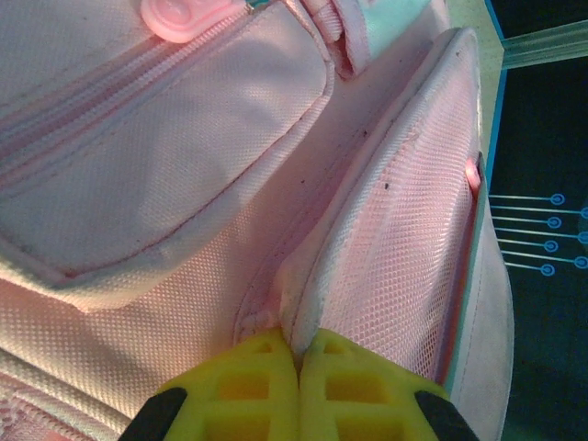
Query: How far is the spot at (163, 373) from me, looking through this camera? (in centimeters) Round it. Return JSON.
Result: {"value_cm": 10}
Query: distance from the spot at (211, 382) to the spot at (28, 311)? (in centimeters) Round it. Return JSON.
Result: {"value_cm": 5}
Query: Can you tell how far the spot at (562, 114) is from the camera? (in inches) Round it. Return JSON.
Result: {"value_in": 22}
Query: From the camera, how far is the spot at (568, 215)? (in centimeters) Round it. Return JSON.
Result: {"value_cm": 54}
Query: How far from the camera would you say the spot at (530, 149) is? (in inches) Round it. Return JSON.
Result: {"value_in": 23}
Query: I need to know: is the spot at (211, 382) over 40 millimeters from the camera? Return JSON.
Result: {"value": true}
